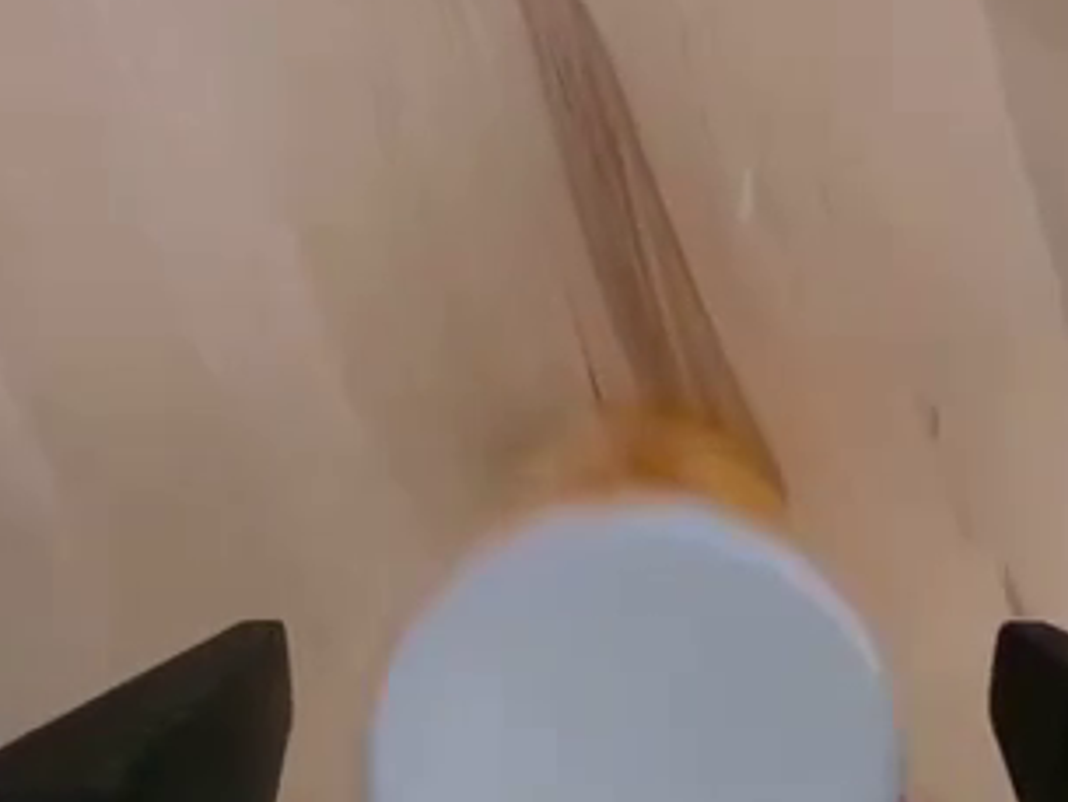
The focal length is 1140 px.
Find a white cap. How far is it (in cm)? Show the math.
Position in the image: (632, 737)
Opposite edges: (372, 751), (898, 751)
Span in pixels = 898 - 372 = 526 px
Real span: about 4.2 cm
Depth = focal length * real span / span in pixels = 1140 * 4.2 / 526 = 9.1 cm
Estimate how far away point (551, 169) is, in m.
0.147
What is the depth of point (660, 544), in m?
0.086
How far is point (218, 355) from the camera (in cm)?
15.6
